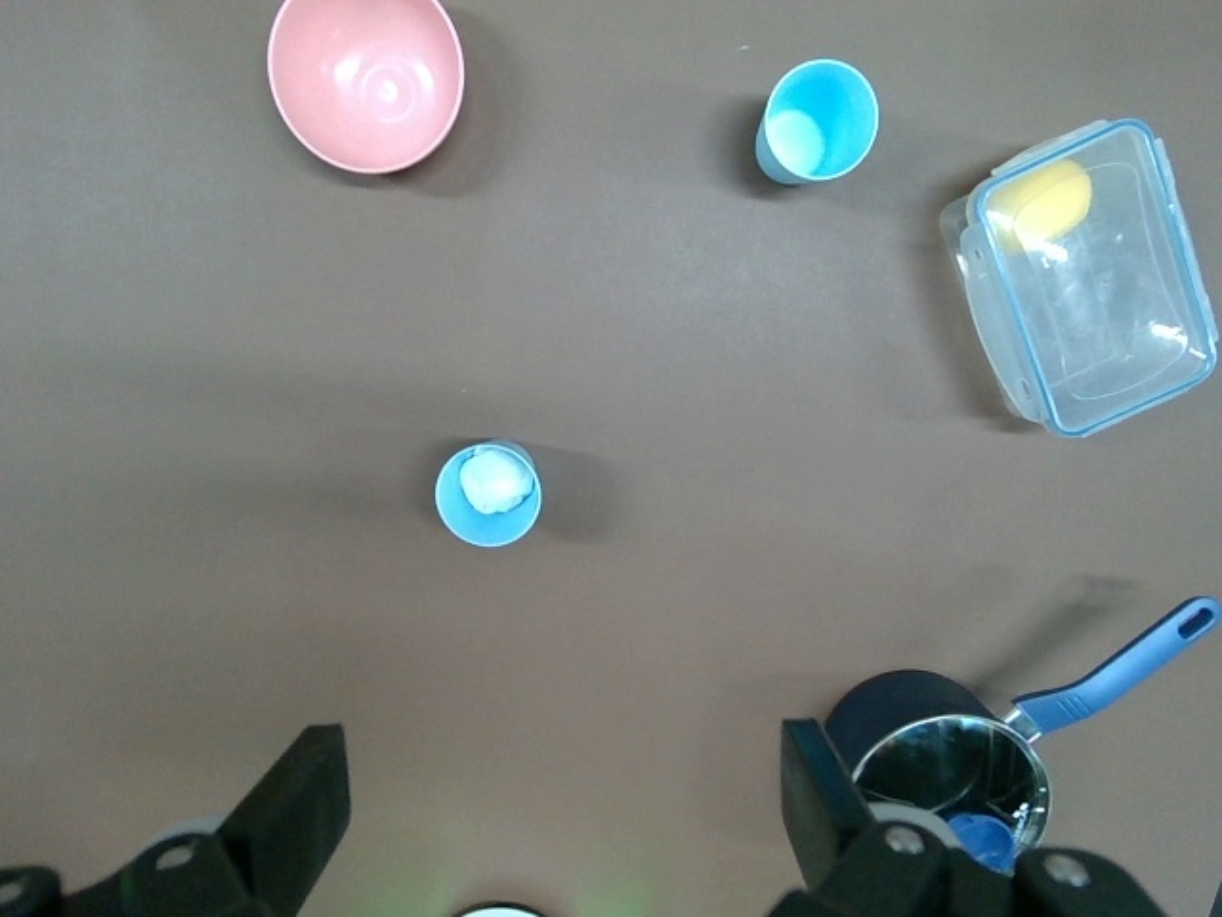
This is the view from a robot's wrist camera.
- the cup - width: 81 mm
- the cup depth estimate: 606 mm
